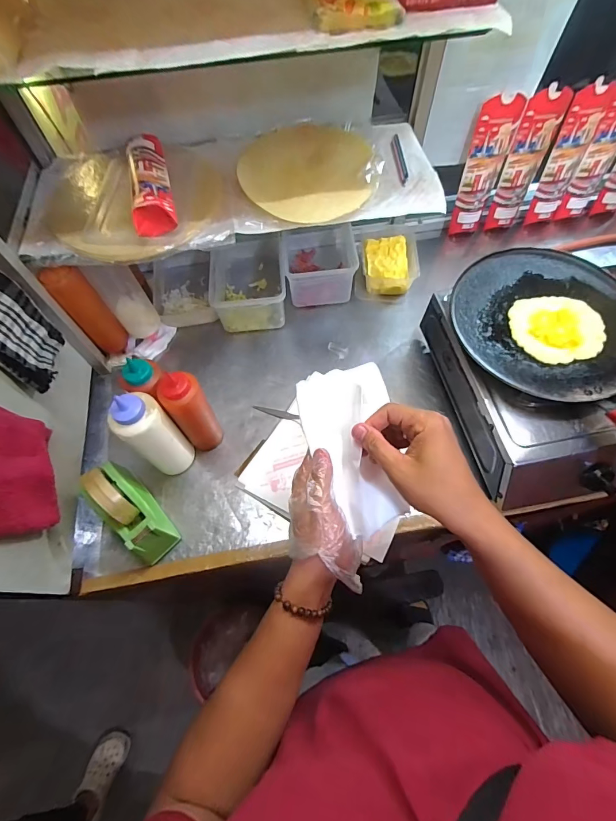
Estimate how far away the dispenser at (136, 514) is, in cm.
56.1
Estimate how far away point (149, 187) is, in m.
0.532
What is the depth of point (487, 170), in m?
0.778
